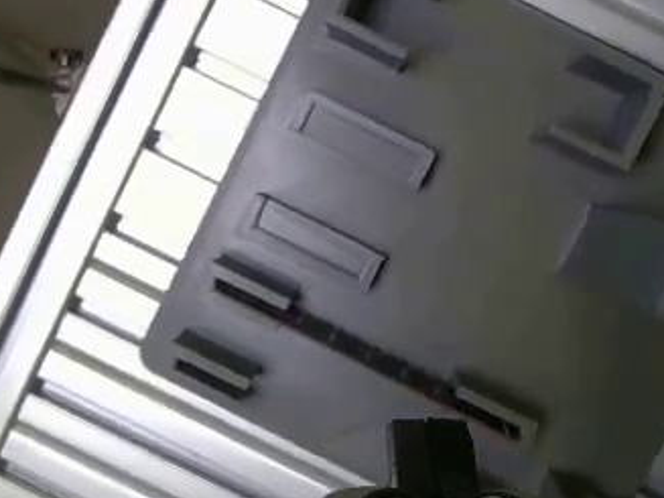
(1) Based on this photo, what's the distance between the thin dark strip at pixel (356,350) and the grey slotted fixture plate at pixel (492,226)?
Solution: 7.6 cm
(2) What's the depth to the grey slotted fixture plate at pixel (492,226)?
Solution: 33.1 cm
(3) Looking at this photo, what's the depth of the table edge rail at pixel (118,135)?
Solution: 34.4 cm
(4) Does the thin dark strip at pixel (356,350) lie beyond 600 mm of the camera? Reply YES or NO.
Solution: NO
